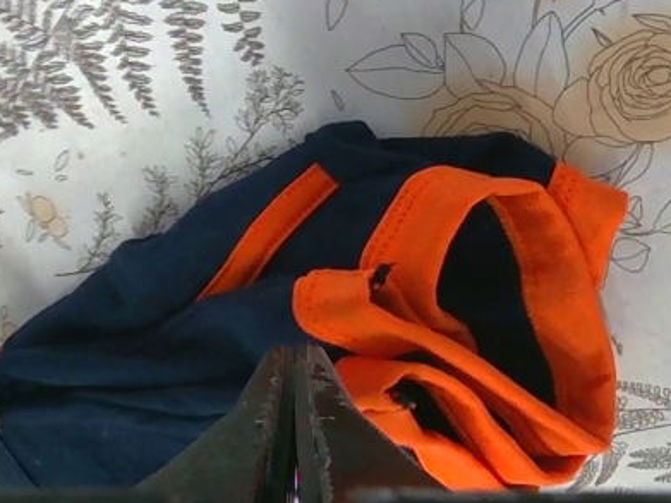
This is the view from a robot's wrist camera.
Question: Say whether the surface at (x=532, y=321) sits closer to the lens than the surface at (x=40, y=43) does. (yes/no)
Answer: Yes

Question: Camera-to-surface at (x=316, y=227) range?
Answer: 18.5 cm

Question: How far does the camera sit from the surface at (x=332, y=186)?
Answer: 18.5 cm

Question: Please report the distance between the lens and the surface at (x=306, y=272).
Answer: 18.5 cm

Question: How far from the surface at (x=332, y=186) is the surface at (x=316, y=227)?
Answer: 1.1 cm

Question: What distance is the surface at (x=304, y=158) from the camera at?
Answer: 19.0 cm

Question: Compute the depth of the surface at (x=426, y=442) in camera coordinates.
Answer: 17.0 cm

